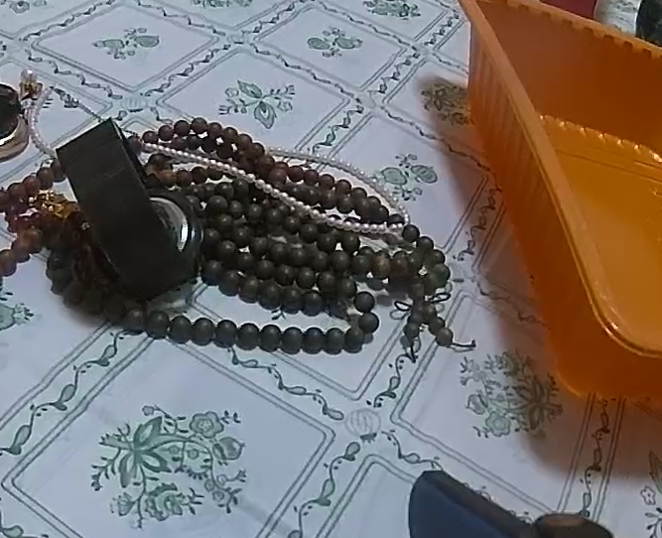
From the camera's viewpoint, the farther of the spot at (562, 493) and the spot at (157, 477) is the spot at (562, 493).
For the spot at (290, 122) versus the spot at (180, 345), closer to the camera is the spot at (180, 345).
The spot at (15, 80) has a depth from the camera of 33.8 centimeters.
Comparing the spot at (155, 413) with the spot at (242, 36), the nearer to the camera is the spot at (155, 413).
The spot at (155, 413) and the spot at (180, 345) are 3.0 centimeters apart.
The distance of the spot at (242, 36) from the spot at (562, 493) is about 30.6 centimeters.
